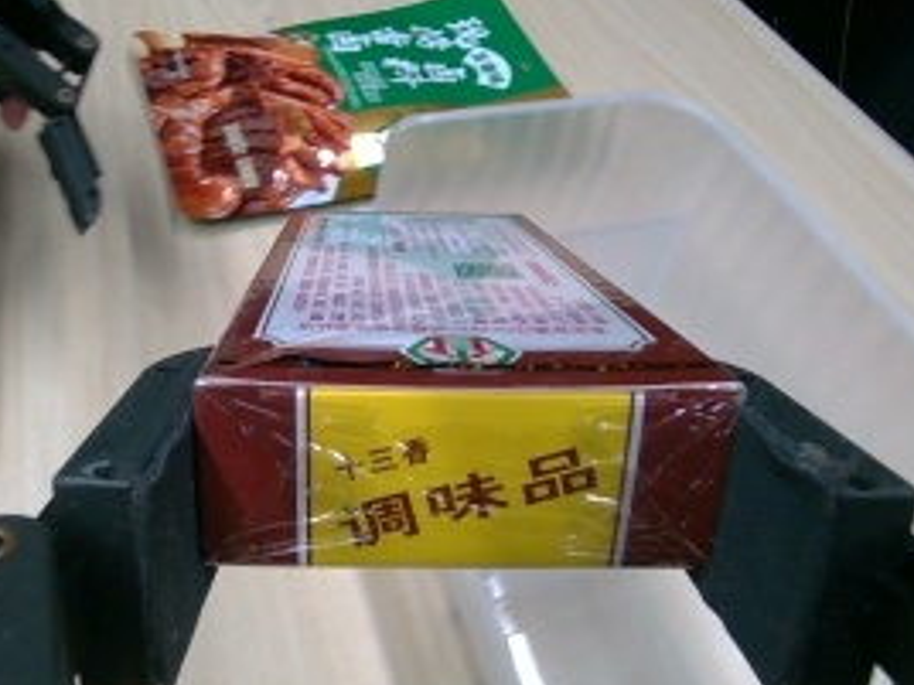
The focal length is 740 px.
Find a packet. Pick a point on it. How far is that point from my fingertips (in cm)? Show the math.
Where the fingertips would meet: at (429, 387), depth ≈ 11.2 cm
Packet: at (277, 103), depth ≈ 39.0 cm
Forward = object depth - fingertip depth = 39.0 - 11.2 = 27.8 cm
Right of the fingertips ≈ -5.8 cm
Down from the fingertips ≈ -13.3 cm
Total distance = √(forward² + right² + down²) = √(27.8² + (-5.8)² + (-13.3)²) = 31.4 cm
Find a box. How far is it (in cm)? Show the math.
Pixel: (465, 417)
Opposite edges: (199, 388), (738, 388)
Size in pixels = 738 - 199 = 539 px
Real size ≈ 5.7 cm
Distance = focal length × real size / size in pixels = 740 × 5.7 / 539 = 7.8 cm
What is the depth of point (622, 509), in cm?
8.1
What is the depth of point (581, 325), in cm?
9.6
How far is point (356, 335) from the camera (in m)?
0.091
